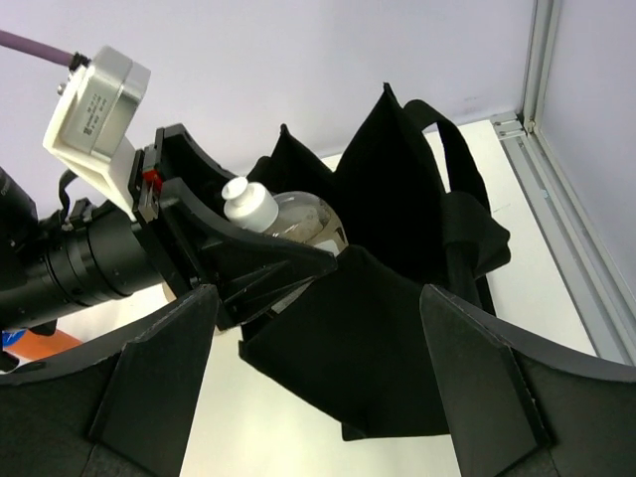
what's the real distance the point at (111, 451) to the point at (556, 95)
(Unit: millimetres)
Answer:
757 mm.
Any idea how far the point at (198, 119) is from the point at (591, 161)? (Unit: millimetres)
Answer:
665 mm.
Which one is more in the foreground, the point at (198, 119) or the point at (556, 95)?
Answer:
The point at (556, 95).
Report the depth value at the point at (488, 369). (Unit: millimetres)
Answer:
89 mm.
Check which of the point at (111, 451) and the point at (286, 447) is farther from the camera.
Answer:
The point at (286, 447).
